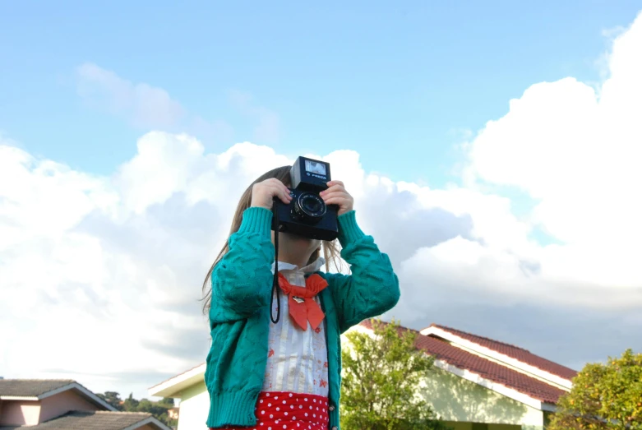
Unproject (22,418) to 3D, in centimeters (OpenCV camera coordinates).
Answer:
(-738, 502, 1445)

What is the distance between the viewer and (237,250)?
6.63ft

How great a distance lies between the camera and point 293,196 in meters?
2.25

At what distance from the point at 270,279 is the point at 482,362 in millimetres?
10509

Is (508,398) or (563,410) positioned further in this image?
(508,398)

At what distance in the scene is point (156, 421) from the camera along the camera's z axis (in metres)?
14.4

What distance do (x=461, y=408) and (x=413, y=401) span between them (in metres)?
0.94

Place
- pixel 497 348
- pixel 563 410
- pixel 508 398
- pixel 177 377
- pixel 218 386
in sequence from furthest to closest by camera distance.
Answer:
pixel 497 348 → pixel 177 377 → pixel 508 398 → pixel 563 410 → pixel 218 386

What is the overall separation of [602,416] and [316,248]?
6.48 metres

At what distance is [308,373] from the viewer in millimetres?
1992

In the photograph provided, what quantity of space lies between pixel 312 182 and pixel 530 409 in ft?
26.0

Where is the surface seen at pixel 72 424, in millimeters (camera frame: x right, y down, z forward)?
(-5948, 5022, 14000)

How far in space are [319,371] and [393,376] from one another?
23.8 feet

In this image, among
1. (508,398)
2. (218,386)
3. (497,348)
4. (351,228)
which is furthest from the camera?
(497,348)

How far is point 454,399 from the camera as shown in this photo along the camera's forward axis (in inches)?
388

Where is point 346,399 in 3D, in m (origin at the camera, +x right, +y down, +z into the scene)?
(0.39, 2.80, 8.85)

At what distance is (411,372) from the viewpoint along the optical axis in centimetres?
932

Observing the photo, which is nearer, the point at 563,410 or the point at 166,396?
the point at 563,410

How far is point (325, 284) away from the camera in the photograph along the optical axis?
88.5 inches

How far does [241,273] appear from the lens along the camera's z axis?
76.2 inches

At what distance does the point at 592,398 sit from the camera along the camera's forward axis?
24.8 ft

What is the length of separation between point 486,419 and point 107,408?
1050 cm

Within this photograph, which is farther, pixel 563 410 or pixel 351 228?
pixel 563 410
